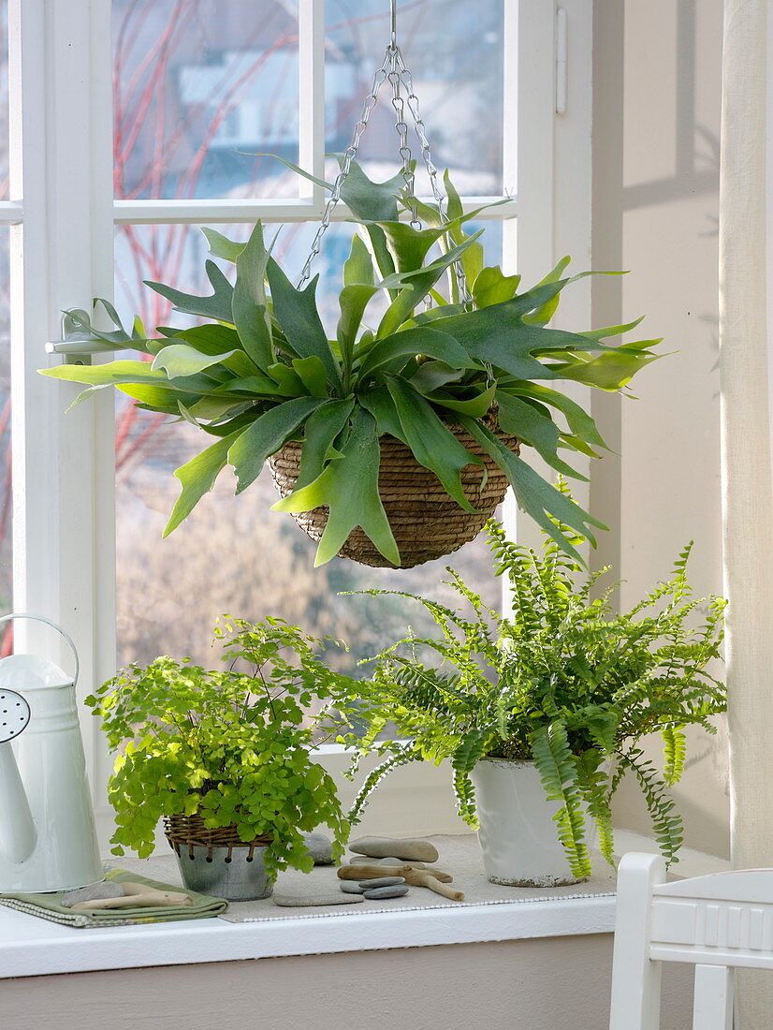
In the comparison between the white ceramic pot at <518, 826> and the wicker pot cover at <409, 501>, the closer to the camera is the wicker pot cover.
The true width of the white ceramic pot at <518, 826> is 0.13 m.
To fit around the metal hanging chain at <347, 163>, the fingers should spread 0.01 m.
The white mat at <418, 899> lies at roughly 2.04 m from the camera.
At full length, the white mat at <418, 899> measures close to 0.56 m.
